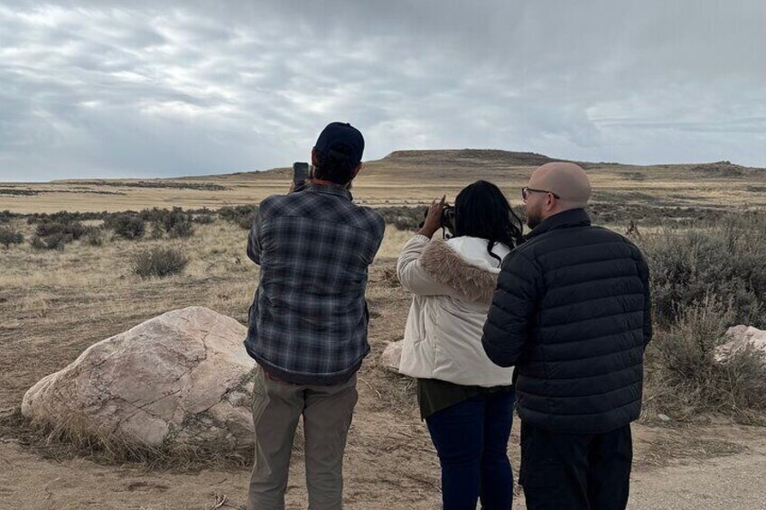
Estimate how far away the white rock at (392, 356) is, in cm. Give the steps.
Edge pixels: (398, 340), (393, 372)
Physical size ≈ 29.7 cm
Size in the image = √((398 - 393)² + (372 - 340)²) = 32 px
Focal length ≈ 650 px
Distance from the camera = focal length × physical size / size in the image = 650 × 29.7 / 32 = 603.3 cm
